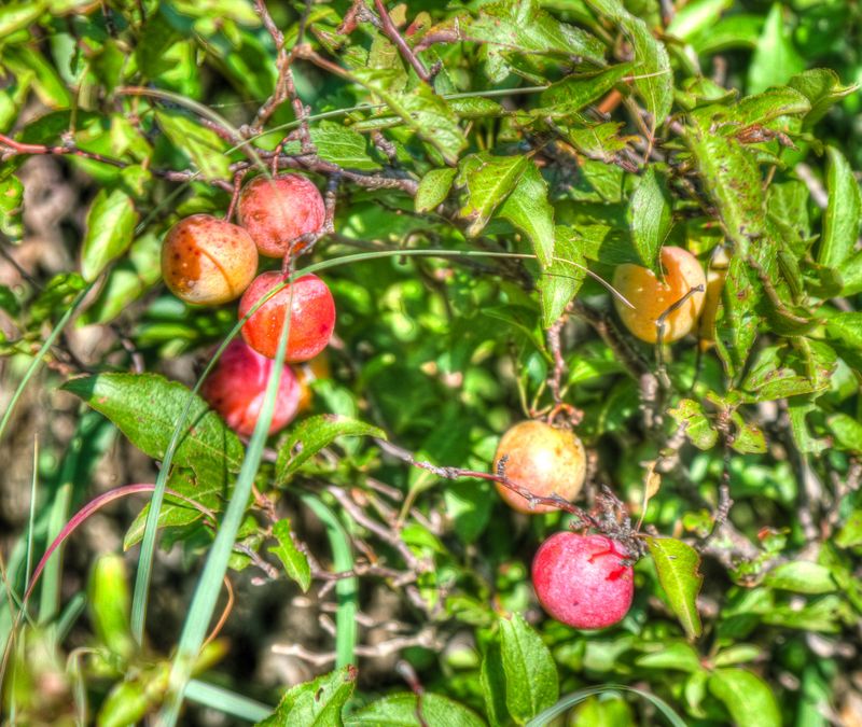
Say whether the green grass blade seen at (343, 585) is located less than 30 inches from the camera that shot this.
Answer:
Yes.
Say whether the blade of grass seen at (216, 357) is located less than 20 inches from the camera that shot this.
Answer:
Yes.
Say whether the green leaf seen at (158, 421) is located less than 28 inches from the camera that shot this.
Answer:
Yes.
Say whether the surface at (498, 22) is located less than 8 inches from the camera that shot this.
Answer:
No.
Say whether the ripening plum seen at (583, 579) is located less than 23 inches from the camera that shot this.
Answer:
Yes.
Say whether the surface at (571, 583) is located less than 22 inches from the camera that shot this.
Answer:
Yes.
